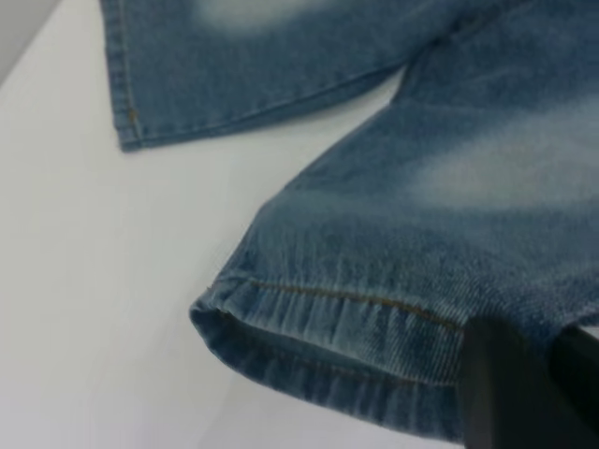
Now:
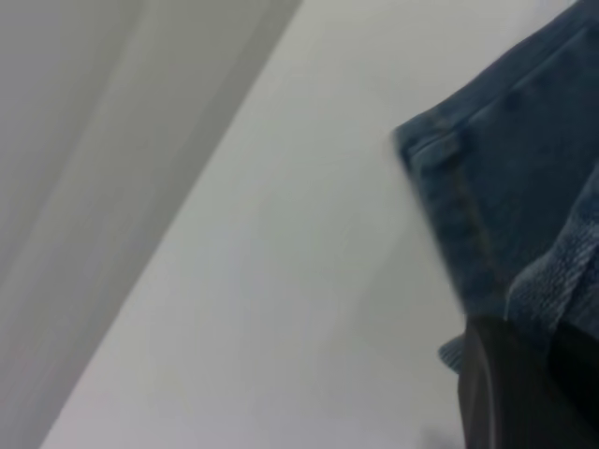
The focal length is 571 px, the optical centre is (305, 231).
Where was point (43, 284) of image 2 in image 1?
out of view
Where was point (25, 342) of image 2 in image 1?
out of view
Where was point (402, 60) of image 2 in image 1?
out of view
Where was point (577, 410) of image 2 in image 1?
on the gripper
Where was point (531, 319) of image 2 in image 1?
on the gripper
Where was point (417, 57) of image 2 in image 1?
out of view
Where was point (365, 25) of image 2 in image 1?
out of view
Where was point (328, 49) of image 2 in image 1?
out of view
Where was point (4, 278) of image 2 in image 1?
out of view
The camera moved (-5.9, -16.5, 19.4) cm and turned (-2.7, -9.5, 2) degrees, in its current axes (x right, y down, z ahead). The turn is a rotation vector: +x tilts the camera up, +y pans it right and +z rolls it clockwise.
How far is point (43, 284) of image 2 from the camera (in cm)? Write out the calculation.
In image 1: out of view, so can't triangulate
Depth ≈ 32.6 cm
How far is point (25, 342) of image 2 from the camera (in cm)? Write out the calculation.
In image 1: out of view, so can't triangulate
Depth ≈ 32.5 cm
